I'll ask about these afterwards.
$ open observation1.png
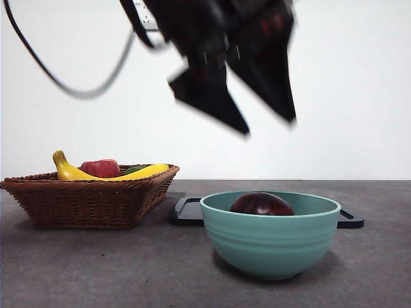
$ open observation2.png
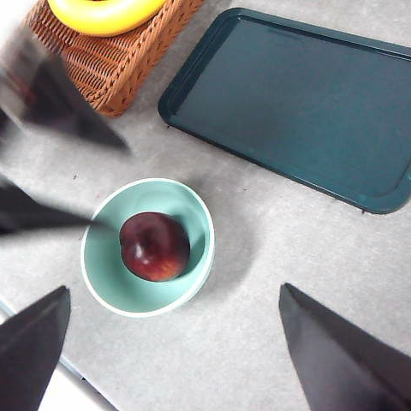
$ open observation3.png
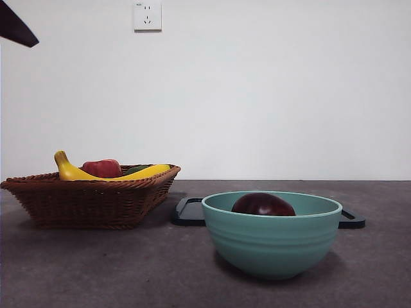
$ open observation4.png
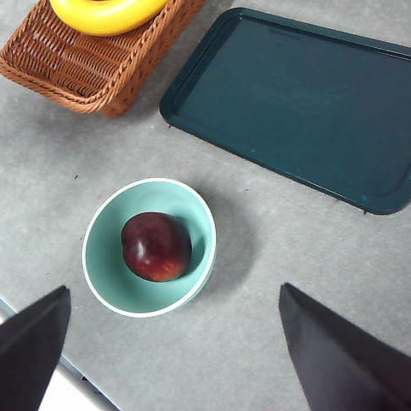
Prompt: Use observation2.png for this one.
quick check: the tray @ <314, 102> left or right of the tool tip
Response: Right

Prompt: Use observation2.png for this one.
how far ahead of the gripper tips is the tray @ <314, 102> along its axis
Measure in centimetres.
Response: About 28.5cm

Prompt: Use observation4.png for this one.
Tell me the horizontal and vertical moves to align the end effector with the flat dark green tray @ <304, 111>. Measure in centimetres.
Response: 12.6cm to the right, 2.0cm up

